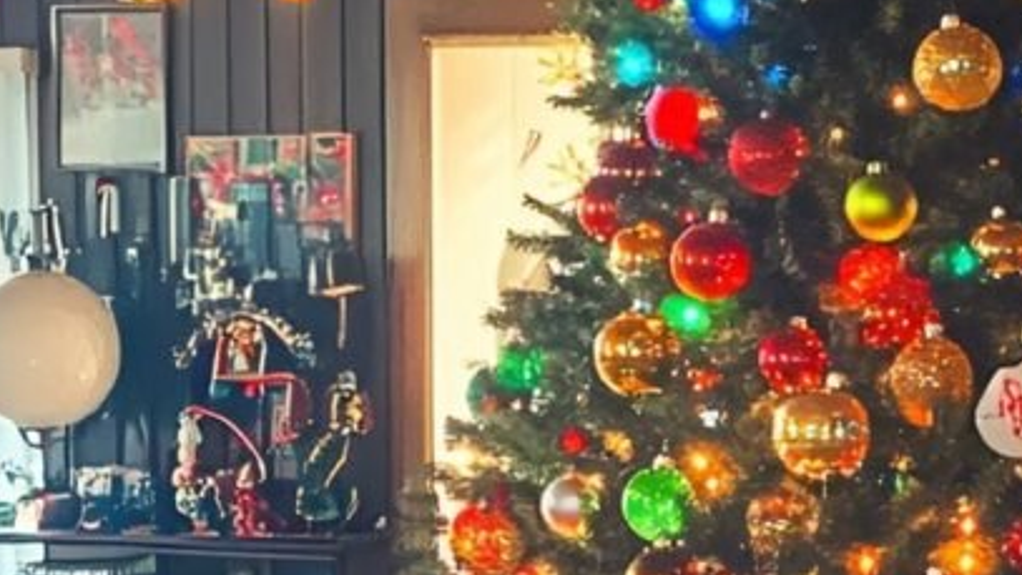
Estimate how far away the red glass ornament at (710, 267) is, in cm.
322.9
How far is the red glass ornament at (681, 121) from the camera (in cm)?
334.4
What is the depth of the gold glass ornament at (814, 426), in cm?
314.1
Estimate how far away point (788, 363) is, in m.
3.19
